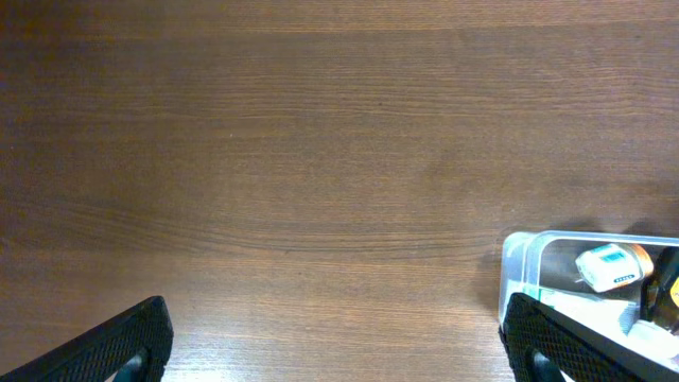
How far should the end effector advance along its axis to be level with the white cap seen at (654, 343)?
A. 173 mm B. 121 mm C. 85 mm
A
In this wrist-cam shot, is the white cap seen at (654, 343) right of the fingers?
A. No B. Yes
B
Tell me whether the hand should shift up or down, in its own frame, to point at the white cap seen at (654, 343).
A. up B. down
B
